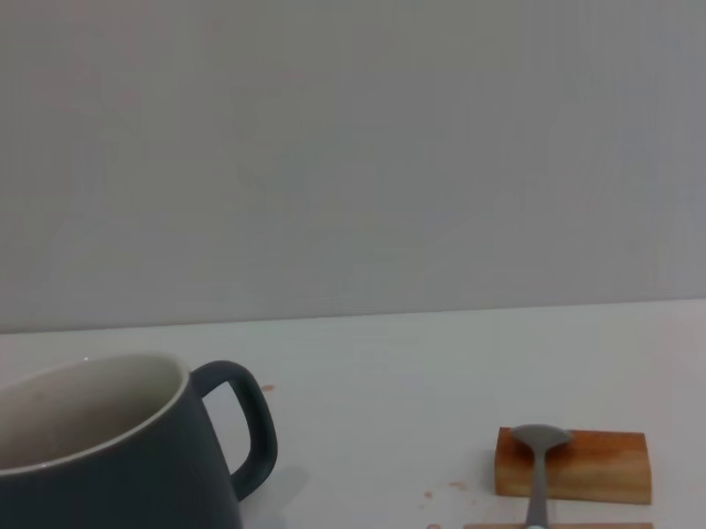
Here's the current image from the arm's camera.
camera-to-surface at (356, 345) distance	18.0 inches.
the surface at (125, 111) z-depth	18.7 inches.
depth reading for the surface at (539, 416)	13.6 inches.
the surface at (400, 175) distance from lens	18.3 inches.
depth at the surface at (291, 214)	19.2 inches.
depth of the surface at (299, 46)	17.4 inches.
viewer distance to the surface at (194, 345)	19.4 inches.
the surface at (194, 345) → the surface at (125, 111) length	6.9 inches.
